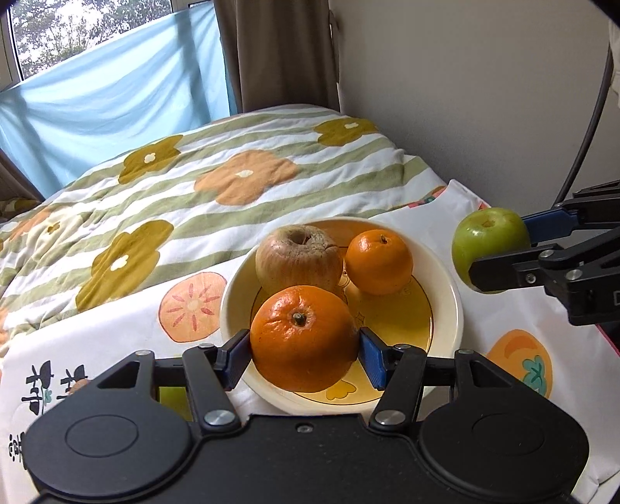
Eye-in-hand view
I'd like the distance from the camera to the surface at [189, 250].
1. 57 centimetres 2. 30 centimetres
-> 1
Looking at this photo, is the surface at [276, 254] farther from the camera than the surface at [308, 446]?
1. No 2. Yes
-> 2
Estimate depth: the surface at [195, 122].
1. 219 centimetres 2. 127 centimetres
-> 2
